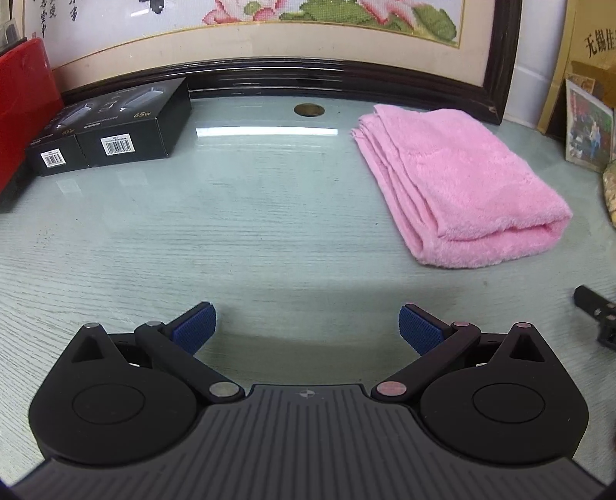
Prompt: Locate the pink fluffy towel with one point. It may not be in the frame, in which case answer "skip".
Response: (457, 184)

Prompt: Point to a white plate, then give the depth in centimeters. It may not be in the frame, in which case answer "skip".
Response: skip

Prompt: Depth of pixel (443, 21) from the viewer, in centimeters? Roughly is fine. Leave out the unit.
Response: 25

